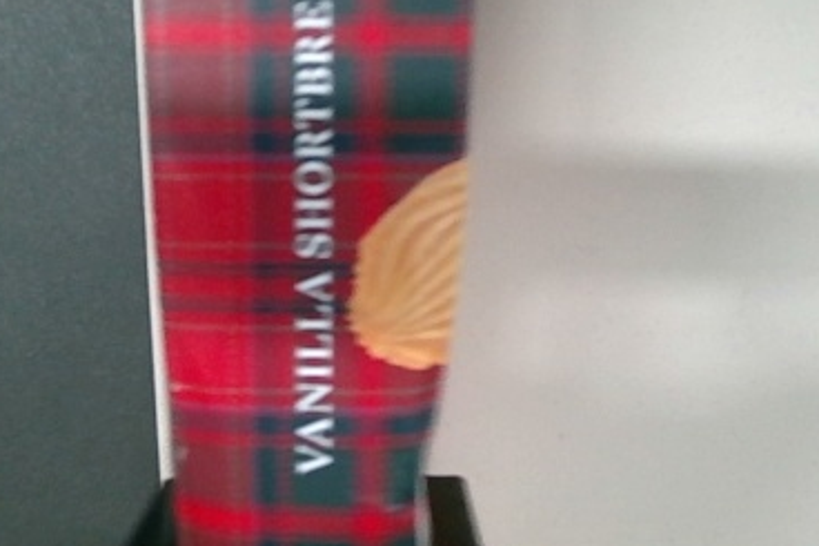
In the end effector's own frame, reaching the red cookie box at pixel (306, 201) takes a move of 0.4 centimetres right, 6.5 centimetres up and 4.8 centimetres back.
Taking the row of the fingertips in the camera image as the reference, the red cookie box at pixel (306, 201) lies above it.
